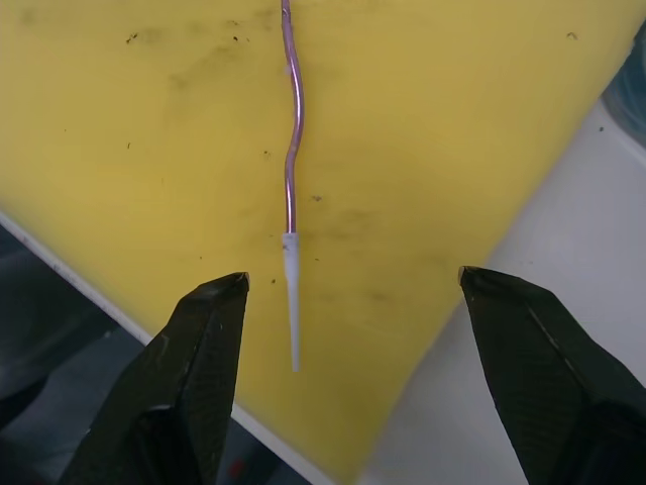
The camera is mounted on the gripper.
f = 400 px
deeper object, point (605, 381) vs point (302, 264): Point (302, 264).
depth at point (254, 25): 137 millimeters.
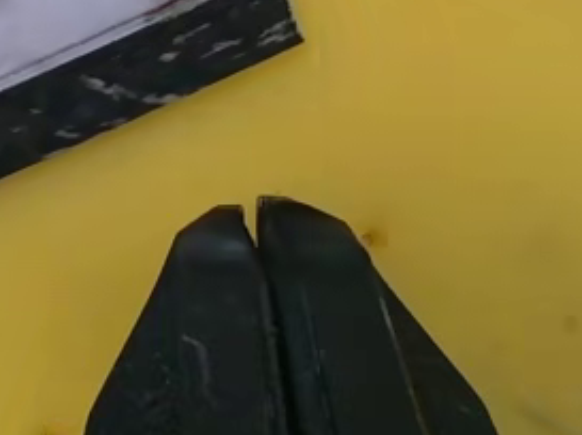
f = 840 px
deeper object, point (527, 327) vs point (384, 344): Point (527, 327).
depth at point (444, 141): 110 millimeters.
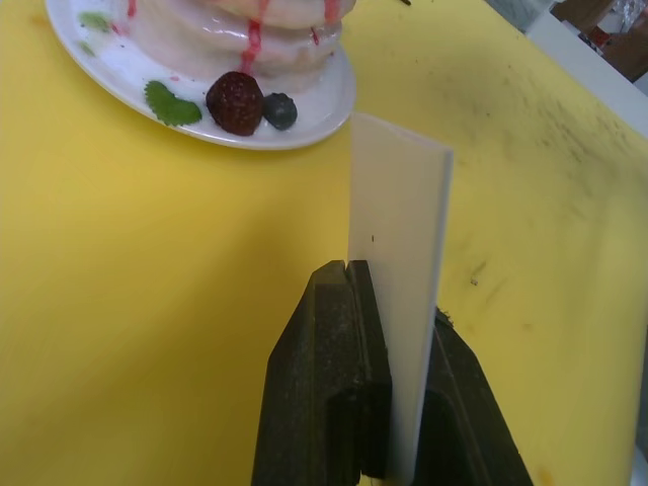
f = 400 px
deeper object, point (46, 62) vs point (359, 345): Point (46, 62).
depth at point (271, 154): 154 millimeters.
